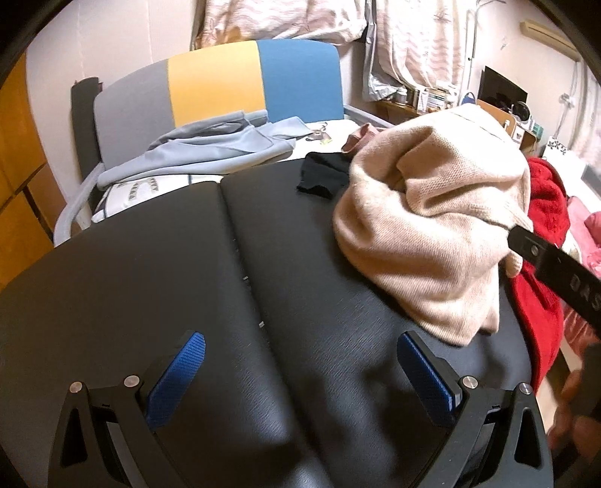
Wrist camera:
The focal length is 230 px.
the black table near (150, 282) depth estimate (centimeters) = 25.1
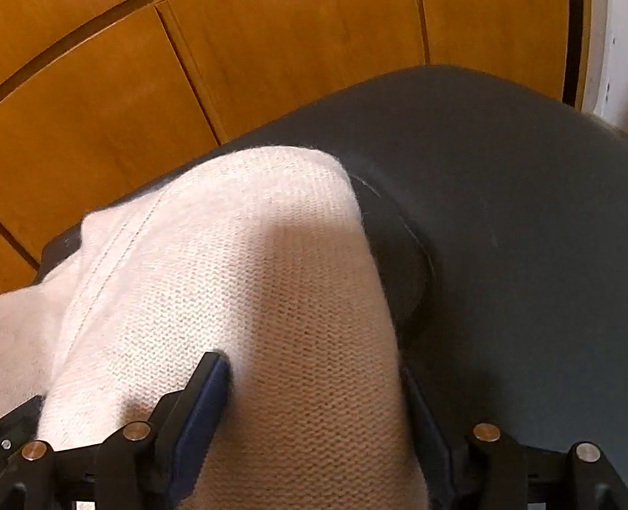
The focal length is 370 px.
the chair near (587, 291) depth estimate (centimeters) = 12.6
